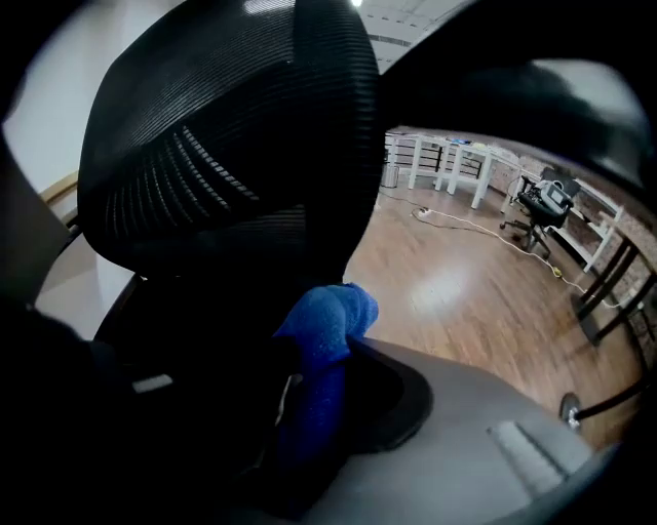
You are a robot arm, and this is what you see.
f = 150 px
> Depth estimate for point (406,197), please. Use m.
1.782 metres.
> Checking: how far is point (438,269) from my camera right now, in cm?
83.7 centimetres.
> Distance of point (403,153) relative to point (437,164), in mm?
855 millimetres.
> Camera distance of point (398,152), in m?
2.577 metres.
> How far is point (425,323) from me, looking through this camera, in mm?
599 millimetres.
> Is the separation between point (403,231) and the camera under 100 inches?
Yes.
